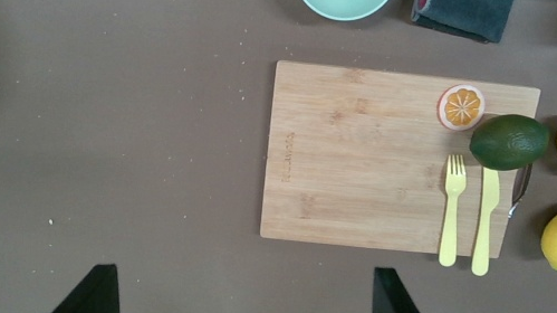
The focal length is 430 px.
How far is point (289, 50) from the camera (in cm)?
53.7
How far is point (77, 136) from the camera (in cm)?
56.8
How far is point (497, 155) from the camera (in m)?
0.498
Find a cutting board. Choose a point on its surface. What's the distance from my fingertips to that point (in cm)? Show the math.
Where the fingertips would meet: pixel (249, 277), depth ≈ 16.4 cm
Cutting board: pixel (361, 145), depth ≈ 55.0 cm
Forward = object depth - fingertip depth = 55.0 - 16.4 = 38.6 cm
Right of the fingertips ≈ 11.6 cm
Down from the fingertips ≈ -2.7 cm
Straight-line distance = √(forward² + right² + down²) = √(38.6² + 11.6² + (-2.7)²) = 40.4 cm
